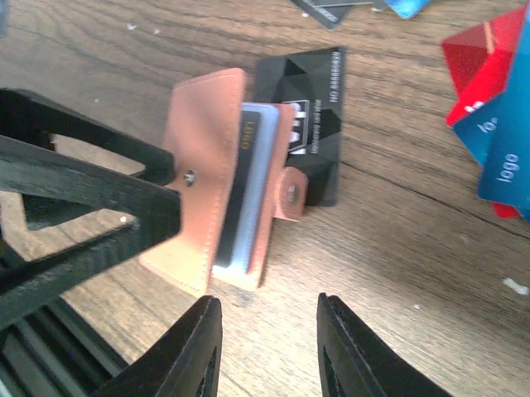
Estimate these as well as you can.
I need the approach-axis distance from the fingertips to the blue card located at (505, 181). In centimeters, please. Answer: around 5.2cm
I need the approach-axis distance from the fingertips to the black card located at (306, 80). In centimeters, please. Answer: around 11.6cm
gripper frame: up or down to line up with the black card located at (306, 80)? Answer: up
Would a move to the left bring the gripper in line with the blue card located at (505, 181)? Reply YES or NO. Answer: NO
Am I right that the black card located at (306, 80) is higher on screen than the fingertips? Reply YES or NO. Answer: YES
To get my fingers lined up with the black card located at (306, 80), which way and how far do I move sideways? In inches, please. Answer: 0.8in right
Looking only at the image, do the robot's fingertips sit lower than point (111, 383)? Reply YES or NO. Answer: NO
